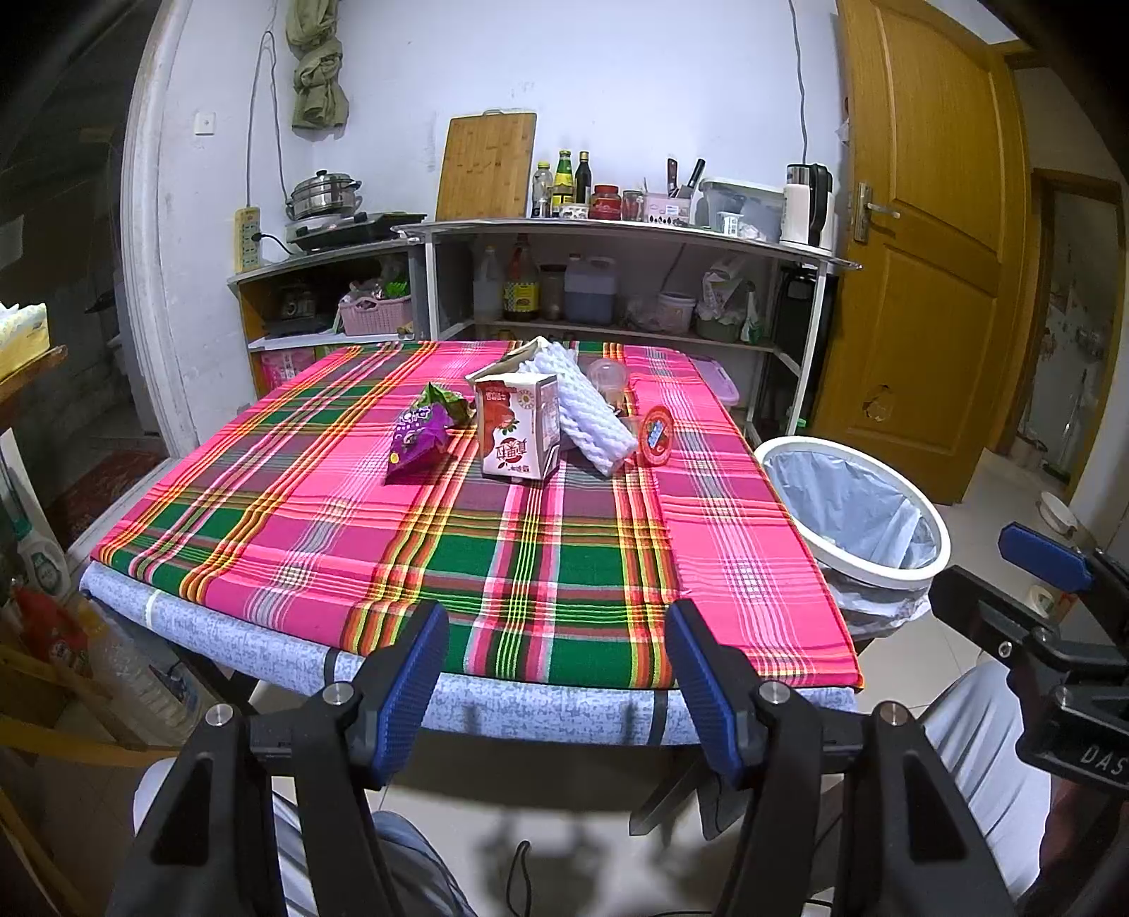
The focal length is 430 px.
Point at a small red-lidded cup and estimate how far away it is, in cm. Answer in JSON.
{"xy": [656, 437], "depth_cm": 33.8}
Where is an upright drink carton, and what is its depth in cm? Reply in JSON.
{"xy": [517, 427], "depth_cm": 30.2}
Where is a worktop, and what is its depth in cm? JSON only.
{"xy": [298, 509], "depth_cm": 28.4}
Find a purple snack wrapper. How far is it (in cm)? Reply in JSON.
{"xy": [417, 442], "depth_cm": 30.4}
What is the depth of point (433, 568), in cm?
24.1
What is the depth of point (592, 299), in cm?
124.5
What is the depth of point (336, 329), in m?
1.115
